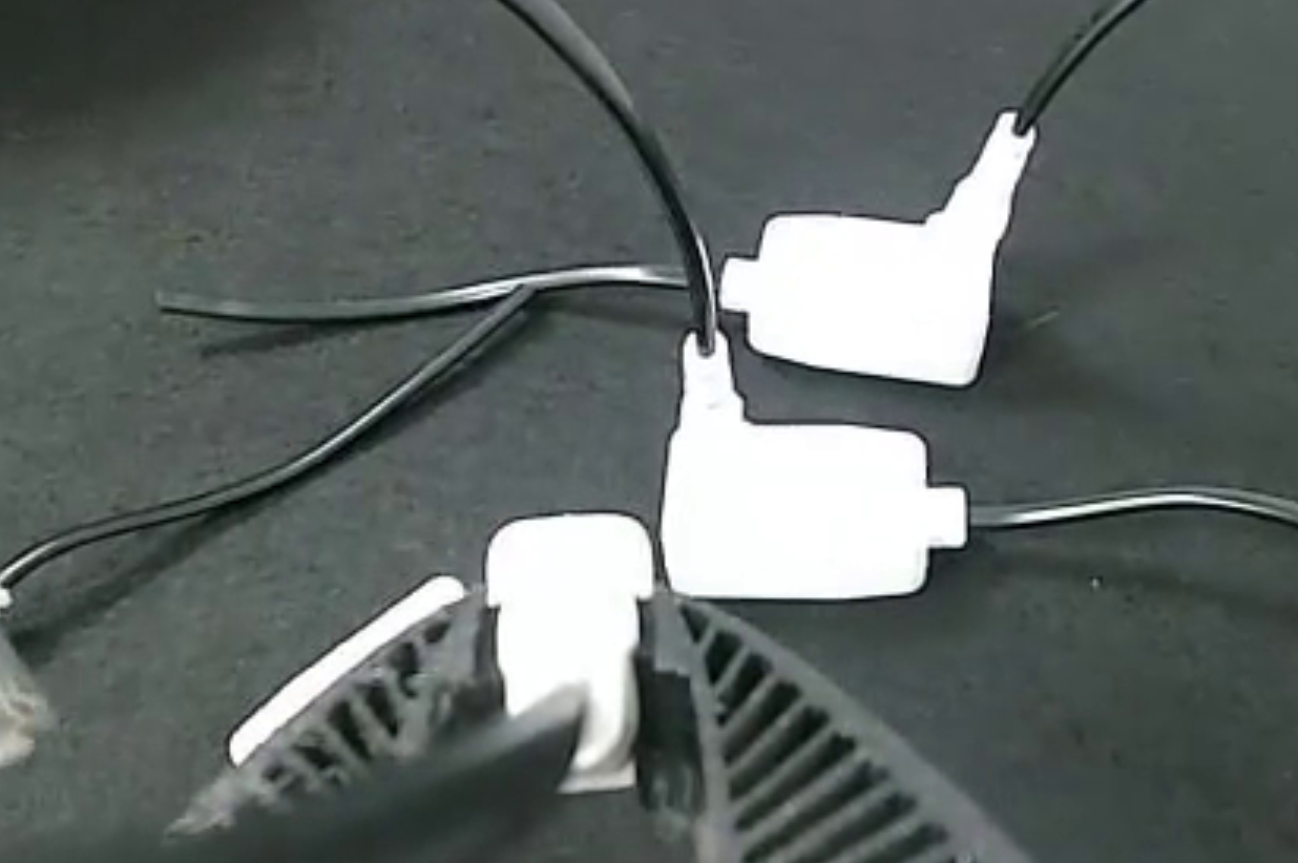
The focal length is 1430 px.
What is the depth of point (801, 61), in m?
0.363
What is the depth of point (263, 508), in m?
0.295
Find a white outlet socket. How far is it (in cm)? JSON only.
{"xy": [801, 508], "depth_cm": 25.7}
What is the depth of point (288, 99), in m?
0.374
